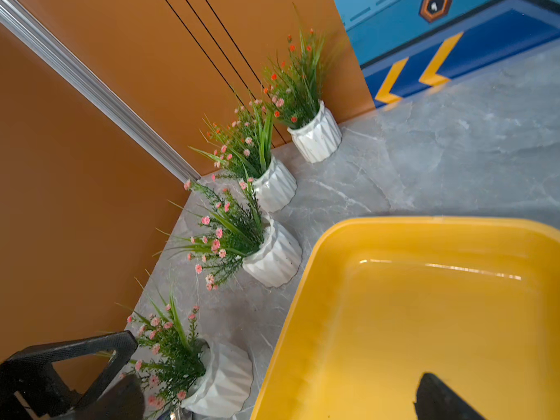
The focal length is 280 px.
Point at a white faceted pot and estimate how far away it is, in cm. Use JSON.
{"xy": [318, 138], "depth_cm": 54.0}
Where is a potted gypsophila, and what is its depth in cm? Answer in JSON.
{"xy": [296, 78], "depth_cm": 48.3}
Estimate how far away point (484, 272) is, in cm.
29.3
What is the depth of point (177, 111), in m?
0.745
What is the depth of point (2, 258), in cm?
55.5
